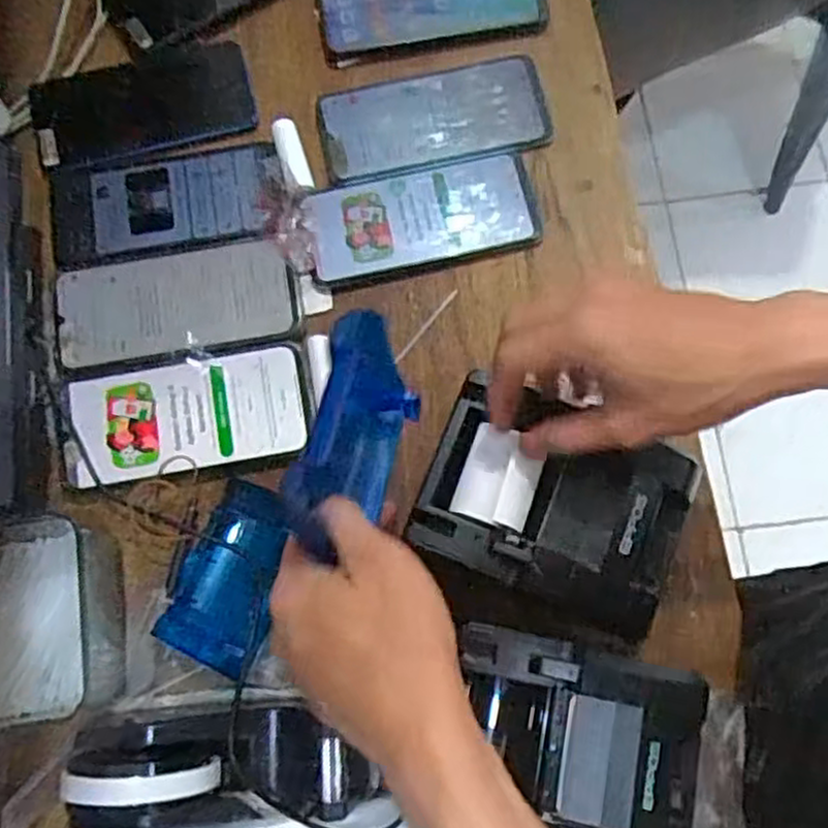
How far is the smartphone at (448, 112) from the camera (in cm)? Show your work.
Edge pixels: (321, 141), (543, 96)
Physical size across the view ≈ 16.9 cm
Size in the image = √((543 − 321)² + (141 − 96)²) = 227 px
Focal length ≈ 780 px
Distance from the camera = focal length × physical size / size in the image = 780 × 16.9 / 227 = 58.1 cm
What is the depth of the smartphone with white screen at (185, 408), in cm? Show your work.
Edge pixels: (64, 447), (304, 405)
Physical size across the view ≈ 16.5 cm
Size in the image = √((304 − 64)² + (447 − 405)²) = 244 px
Distance from the camera = focal length × physical size / size in the image = 780 × 16.5 / 244 = 52.7 cm
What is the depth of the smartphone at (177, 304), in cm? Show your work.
Edge pixels: (57, 322), (291, 281)
Physical size across the view ≈ 16.6 cm
Size in the image = √((291 − 57)² + (322 − 281)²) = 238 px
Distance from the camera = focal length × physical size / size in the image = 780 × 16.6 / 238 = 54.4 cm
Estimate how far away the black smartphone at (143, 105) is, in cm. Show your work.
Edge pixels: (36, 132), (249, 81)
Physical size across the view ≈ 16.4 cm
Size in the image = √((249 − 36)² + (132 − 81)²) = 219 px
Distance from the camera = focal length × physical size / size in the image = 780 × 16.4 / 219 = 58.4 cm
